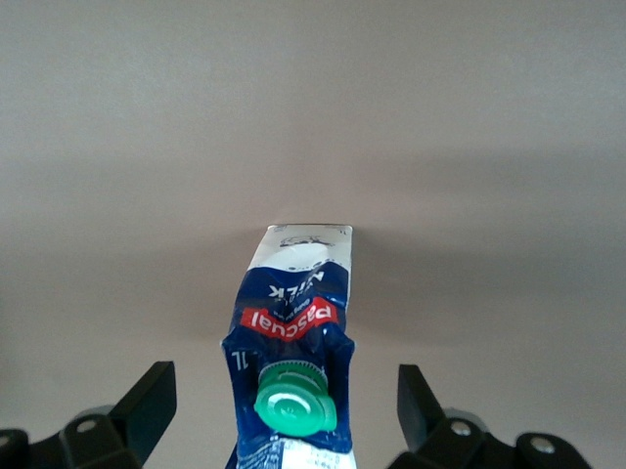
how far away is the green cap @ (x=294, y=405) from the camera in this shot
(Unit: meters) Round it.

0.15

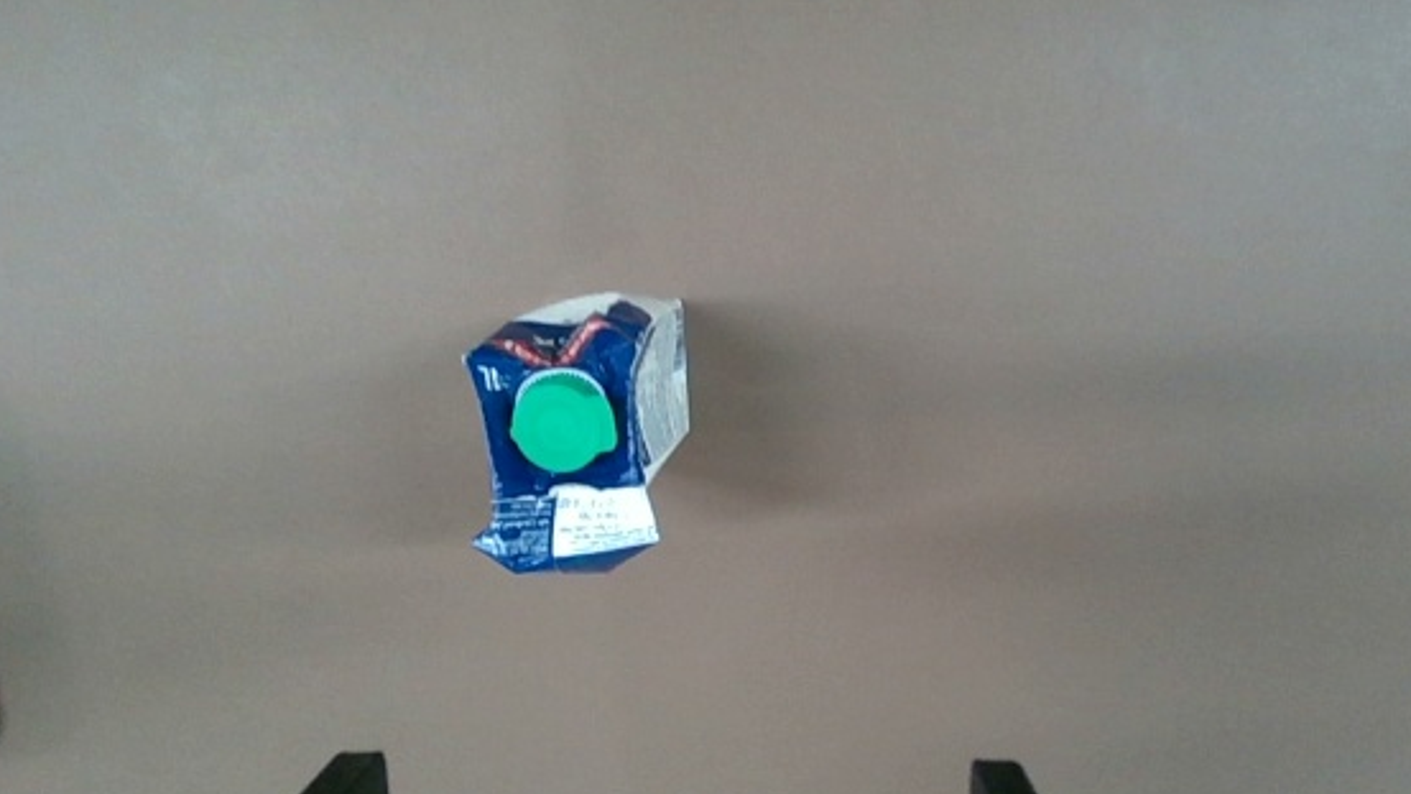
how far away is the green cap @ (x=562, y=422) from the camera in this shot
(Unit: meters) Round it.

0.32

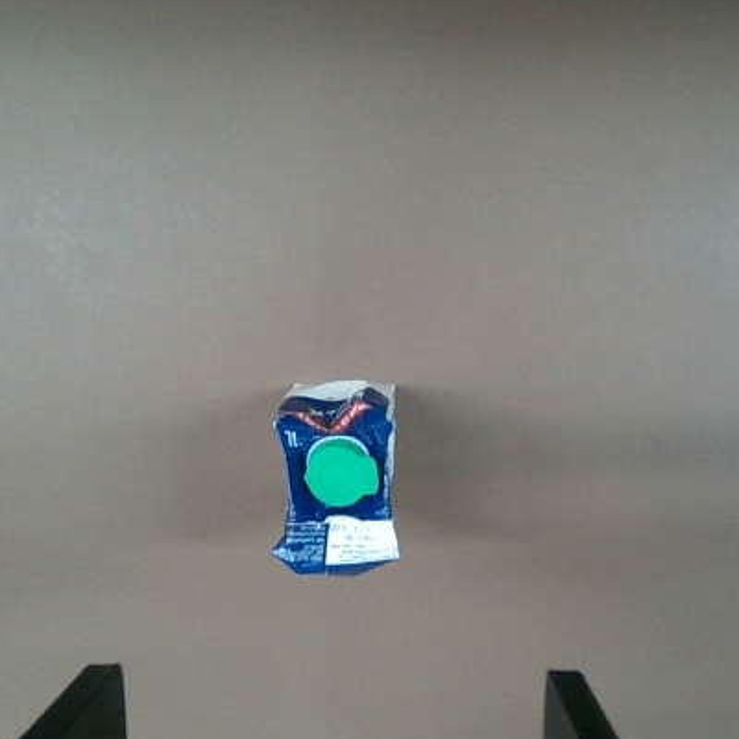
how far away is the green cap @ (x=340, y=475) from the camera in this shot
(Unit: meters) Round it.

0.34

